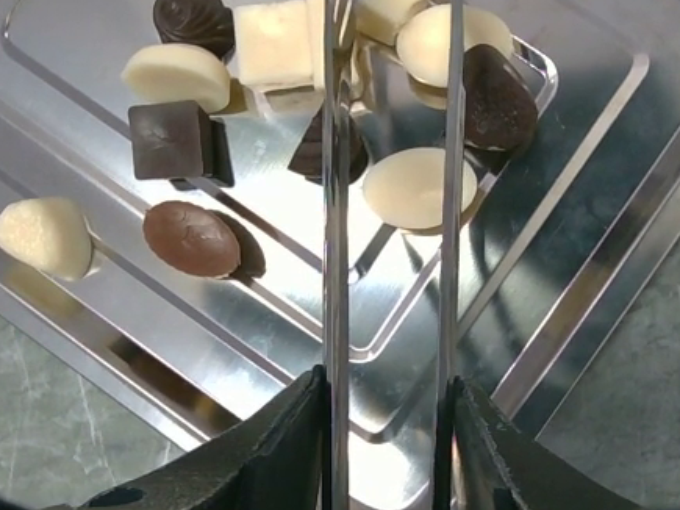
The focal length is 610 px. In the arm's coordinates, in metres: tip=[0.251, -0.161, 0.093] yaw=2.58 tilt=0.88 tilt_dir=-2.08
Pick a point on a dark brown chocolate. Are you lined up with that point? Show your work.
Dark brown chocolate: pixel (191, 14)
Where the gripper would land if lowered straight down: (415, 362)
Gap right in the image ≈ -0.080 m
Gap up in the image ≈ 0.125 m
Image right, in the arm's axes = (cos(yaw), sin(yaw)) = (cos(2.58), sin(2.58)) = (-0.846, 0.533)
Image up, in the arm's axes = (-sin(yaw), cos(yaw)) = (-0.533, -0.846)
Move = gap right * image right + gap up * image up = -0.080 * (-0.846, 0.533) + 0.125 * (-0.533, -0.846) = (0.001, -0.148) m
Goal = tip + move = (0.251, -0.161) + (0.001, -0.148) = (0.252, -0.309) m
Length of the move = sqrt(0.001^2 + (-0.148)^2) = 0.148 m
Lined up (within 0.02 m)? 0.148 >= 0.02, so no
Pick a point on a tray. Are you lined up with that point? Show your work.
Tray: pixel (657, 52)
Where the gripper would land if lowered straight down: (415, 362)
Gap right in the image ≈ 0.087 m
Gap up in the image ≈ 0.113 m
Image right, in the arm's axes = (cos(yaw), sin(yaw)) = (cos(2.58), sin(2.58)) = (-0.846, 0.533)
Image up, in the arm's axes = (-sin(yaw), cos(yaw)) = (-0.533, -0.846)
Move = gap right * image right + gap up * image up = 0.087 * (-0.846, 0.533) + 0.113 * (-0.533, -0.846) = (-0.134, -0.049) m
Goal = tip + move = (0.251, -0.161) + (-0.134, -0.049) = (0.117, -0.210) m
Length of the move = sqrt((-0.134)^2 + (-0.049)^2) = 0.143 m
Lined up (within 0.02 m)? 0.143 >= 0.02, so no
